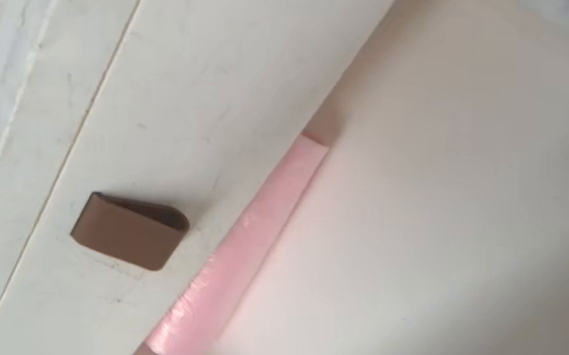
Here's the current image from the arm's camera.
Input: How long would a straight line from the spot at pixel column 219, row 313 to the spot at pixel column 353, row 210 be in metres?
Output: approximately 0.084 metres
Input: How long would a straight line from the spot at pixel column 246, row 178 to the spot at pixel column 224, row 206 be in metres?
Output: approximately 0.015 metres
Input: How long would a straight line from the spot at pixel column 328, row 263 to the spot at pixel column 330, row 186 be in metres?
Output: approximately 0.034 metres
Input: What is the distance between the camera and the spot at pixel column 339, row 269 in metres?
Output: approximately 0.240 metres
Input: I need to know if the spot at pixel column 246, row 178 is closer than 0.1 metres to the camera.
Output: no
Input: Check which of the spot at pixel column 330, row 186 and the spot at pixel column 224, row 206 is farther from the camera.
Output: the spot at pixel column 330, row 186
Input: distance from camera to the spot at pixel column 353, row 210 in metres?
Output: approximately 0.240 metres
